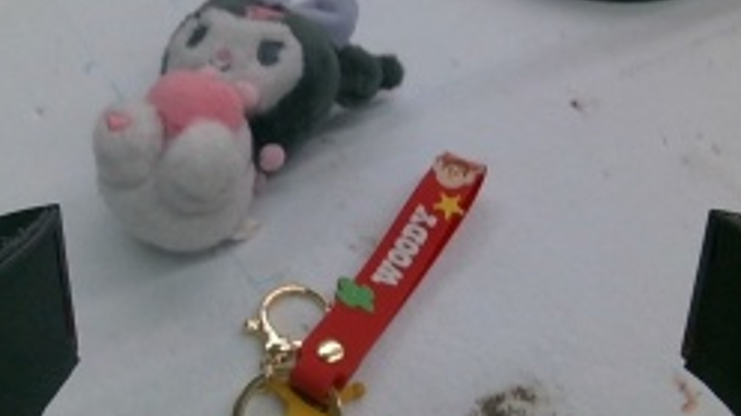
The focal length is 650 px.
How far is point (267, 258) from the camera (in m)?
0.221
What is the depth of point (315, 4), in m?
0.252
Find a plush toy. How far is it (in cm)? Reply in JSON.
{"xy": [225, 121], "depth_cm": 19.6}
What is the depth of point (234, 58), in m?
0.217
